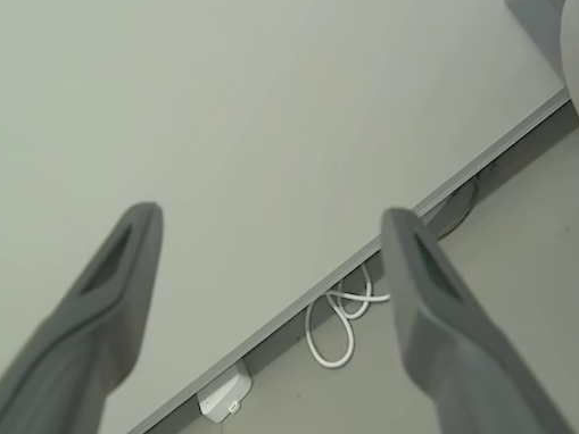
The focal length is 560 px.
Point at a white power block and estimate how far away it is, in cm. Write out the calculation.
Position in the image: (222, 394)
Edge pixels: (203, 414), (249, 375)
Apparent size = √((249 - 203)² + (414 - 375)²) = 60 px
Actual size ≈ 9.8 cm
Depth = focal length × actual size / apparent size = 560 × 9.8 / 60 = 91.5 cm
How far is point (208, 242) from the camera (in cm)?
76.2
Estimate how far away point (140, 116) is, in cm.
66.4
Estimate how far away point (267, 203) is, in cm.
74.1
